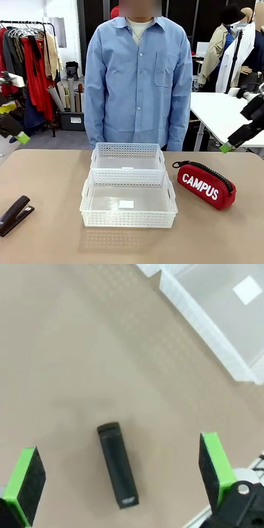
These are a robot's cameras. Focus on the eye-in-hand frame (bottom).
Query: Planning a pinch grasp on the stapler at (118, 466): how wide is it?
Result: about 3.0 cm
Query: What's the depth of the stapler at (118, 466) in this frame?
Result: about 36.0 cm
